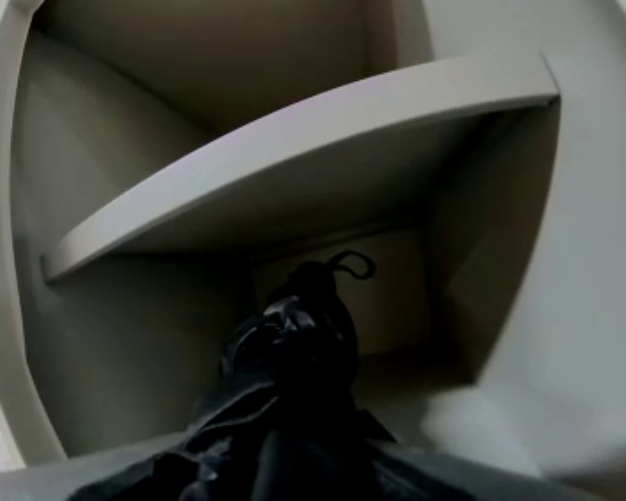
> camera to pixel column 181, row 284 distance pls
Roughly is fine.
roughly 27 cm
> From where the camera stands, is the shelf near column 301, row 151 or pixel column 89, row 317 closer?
the shelf near column 301, row 151
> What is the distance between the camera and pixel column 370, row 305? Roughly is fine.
roughly 44 cm
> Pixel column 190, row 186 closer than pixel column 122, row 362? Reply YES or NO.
YES
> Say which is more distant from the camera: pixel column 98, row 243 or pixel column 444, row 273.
pixel column 444, row 273
